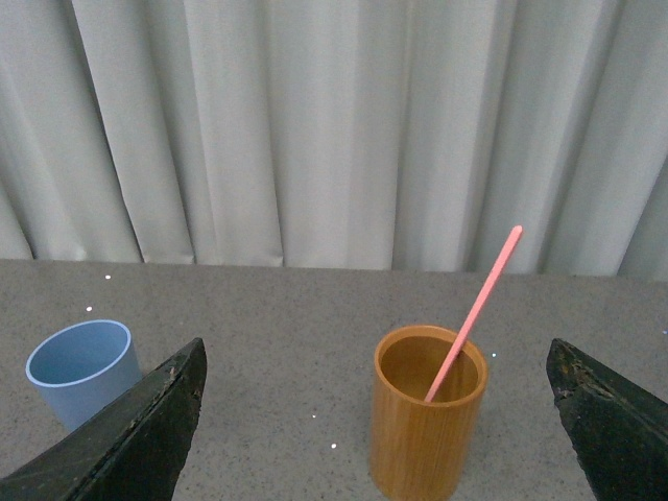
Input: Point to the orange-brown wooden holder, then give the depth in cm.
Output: (x=429, y=425), 28.5 cm
